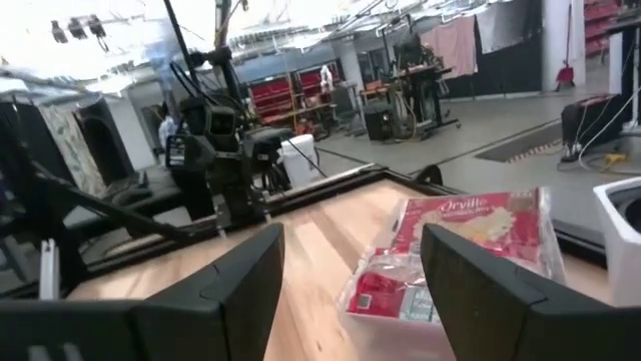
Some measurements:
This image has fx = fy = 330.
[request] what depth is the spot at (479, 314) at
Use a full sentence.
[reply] The spot at (479, 314) lies at roughly 68 millimeters from the camera.
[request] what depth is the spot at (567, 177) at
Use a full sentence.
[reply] The spot at (567, 177) lies at roughly 2605 millimeters from the camera.
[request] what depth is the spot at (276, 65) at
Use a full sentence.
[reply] The spot at (276, 65) lies at roughly 4911 millimeters from the camera.
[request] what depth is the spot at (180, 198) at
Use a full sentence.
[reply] The spot at (180, 198) lies at roughly 1094 millimeters from the camera.
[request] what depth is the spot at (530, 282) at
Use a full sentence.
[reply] The spot at (530, 282) lies at roughly 64 millimeters from the camera.
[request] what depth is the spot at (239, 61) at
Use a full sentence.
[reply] The spot at (239, 61) lies at roughly 4762 millimeters from the camera.
